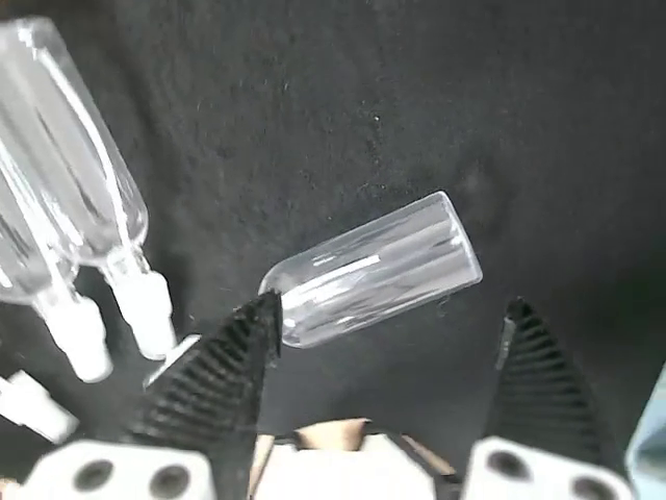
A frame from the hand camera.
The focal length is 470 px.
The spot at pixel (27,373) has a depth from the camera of 26.9 centimeters.
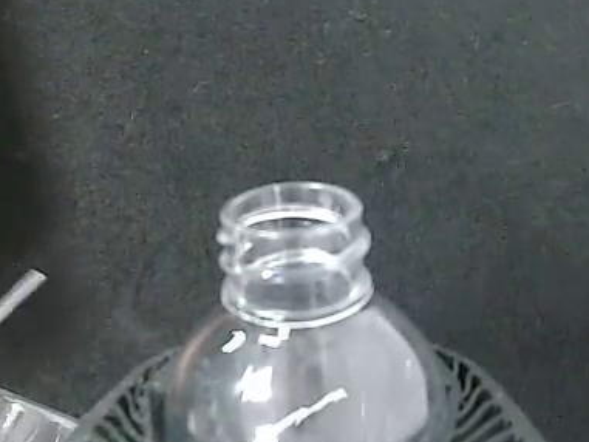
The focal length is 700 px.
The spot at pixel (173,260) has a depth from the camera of 24.4 centimeters.
